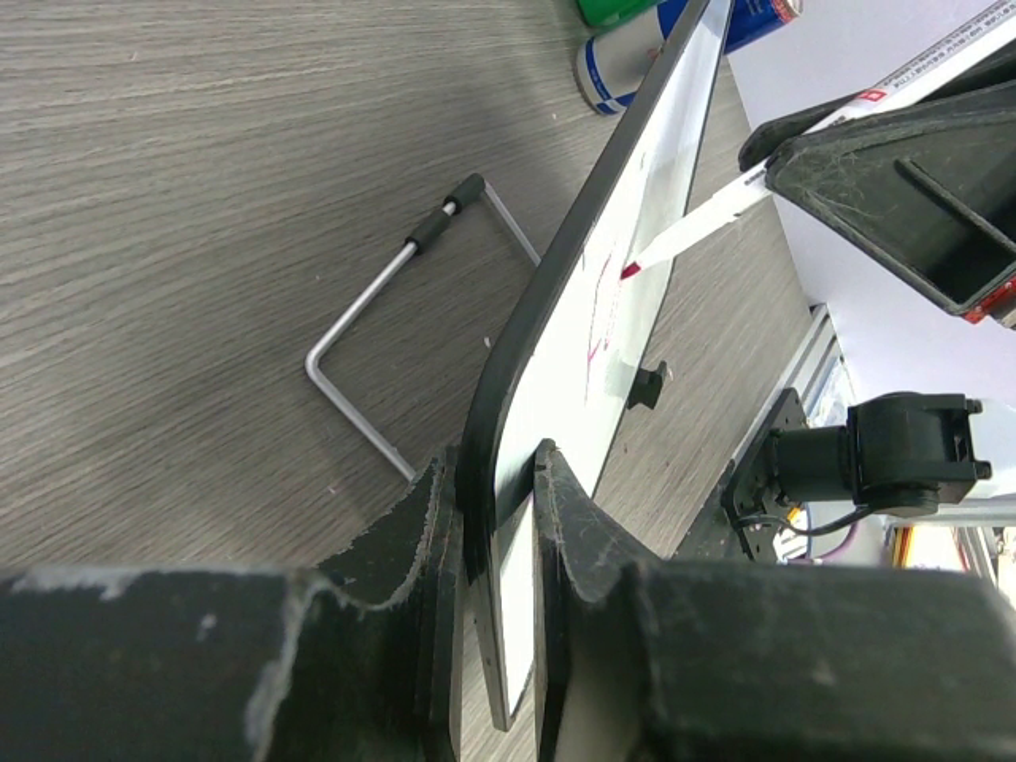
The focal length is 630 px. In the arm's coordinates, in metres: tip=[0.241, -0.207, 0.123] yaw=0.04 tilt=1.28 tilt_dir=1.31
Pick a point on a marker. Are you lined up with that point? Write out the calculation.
Marker: at (989, 30)
Going straight down, the gripper lands at: (280, 495)
Gap right in the picture ≈ 0.081 m
Gap up in the picture ≈ 0.111 m
Picture right, in the arm's axes = (cos(yaw), sin(yaw)) = (cos(0.04), sin(0.04)) = (0.999, 0.040)
Picture up, in the arm's axes = (-sin(yaw), cos(yaw)) = (-0.040, 0.999)
Move = gap right × picture right + gap up × picture up = 0.081 × (0.999, 0.040) + 0.111 × (-0.040, 0.999) = (0.076, 0.114) m
New position = tip + move = (0.241, -0.207) + (0.076, 0.114) = (0.317, -0.093) m
Length of the move = √(0.076² + 0.114²) = 0.137 m
Lined up (within 0.02 m)? 0.137 ≥ 0.02, so no
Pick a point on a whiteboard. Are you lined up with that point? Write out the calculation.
Whiteboard: at (551, 365)
Going straight down, the gripper lands at: (280, 495)
Gap right in the picture ≈ -0.005 m (measured parallel to the ground, though from here the point appears right of the landing spot)
Gap up in the picture ≈ 0.017 m
Picture right, in the arm's axes = (cos(yaw), sin(yaw)) = (cos(0.04), sin(0.04)) = (0.999, 0.040)
Picture up, in the arm's axes = (-sin(yaw), cos(yaw)) = (-0.040, 0.999)
Move = gap right × picture right + gap up × picture up = -0.005 × (0.999, 0.040) + 0.017 × (-0.040, 0.999) = (-0.006, 0.017) m
New position = tip + move = (0.241, -0.207) + (-0.006, 0.017) = (0.235, -0.190) m
Length of the move = √((-0.006)² + 0.017²) = 0.018 m
Lined up (within 0.02 m)? 0.018 < 0.02, so yes
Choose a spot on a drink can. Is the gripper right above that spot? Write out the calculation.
Drink can: at (615, 59)
Going straight down, the gripper lands at: (280, 495)
Gap right in the picture ≈ 0.184 m
Gap up in the picture ≈ 0.291 m
Picture right, in the arm's axes = (cos(yaw), sin(yaw)) = (cos(0.04), sin(0.04)) = (0.999, 0.040)
Picture up, in the arm's axes = (-sin(yaw), cos(yaw)) = (-0.040, 0.999)
Move = gap right × picture right + gap up × picture up = 0.184 × (0.999, 0.040) + 0.291 × (-0.040, 0.999) = (0.172, 0.298) m
New position = tip + move = (0.241, -0.207) + (0.172, 0.298) = (0.413, 0.091) m
Length of the move = √(0.172² + 0.298²) = 0.344 m
Lined up (within 0.02 m)? 0.344 ≥ 0.02, so no
